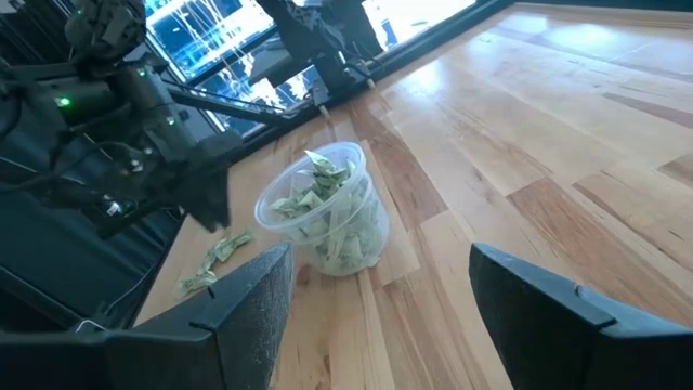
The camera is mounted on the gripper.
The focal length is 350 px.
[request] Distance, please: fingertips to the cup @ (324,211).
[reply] 15.5 centimeters.
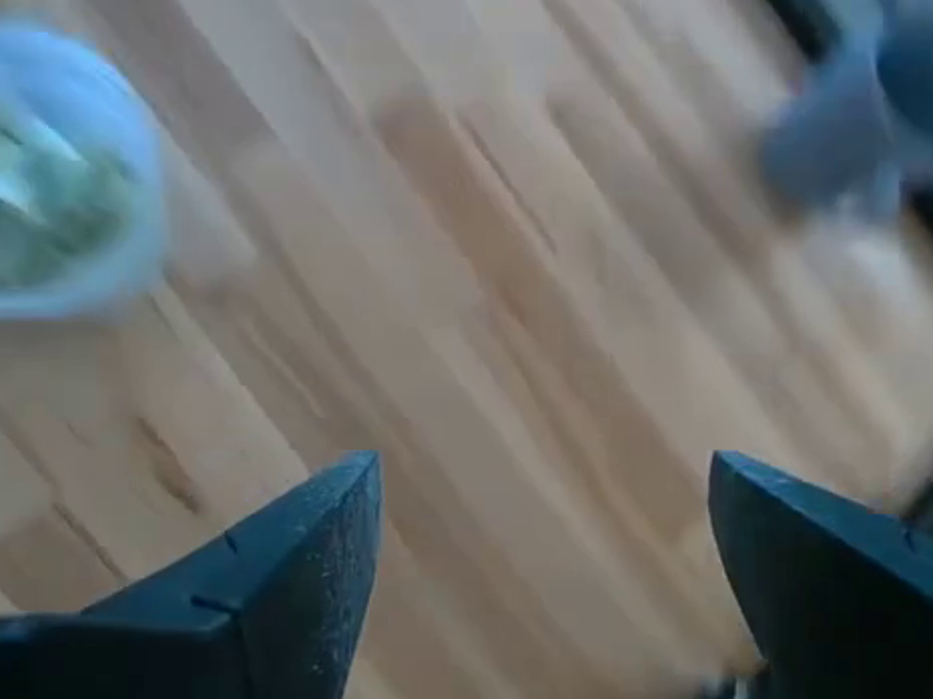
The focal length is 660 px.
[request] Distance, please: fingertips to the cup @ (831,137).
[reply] 33.3 centimeters.
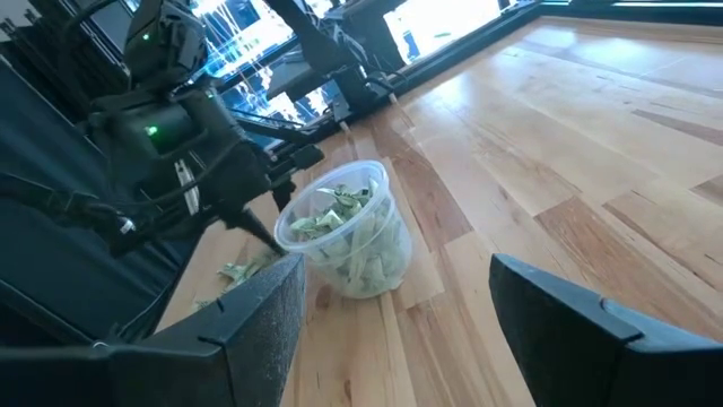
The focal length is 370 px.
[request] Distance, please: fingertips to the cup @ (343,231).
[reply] 15.2 centimeters.
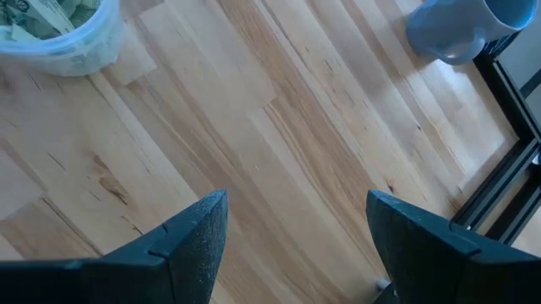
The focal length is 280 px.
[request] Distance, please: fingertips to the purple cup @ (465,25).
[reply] 30.1 centimeters.
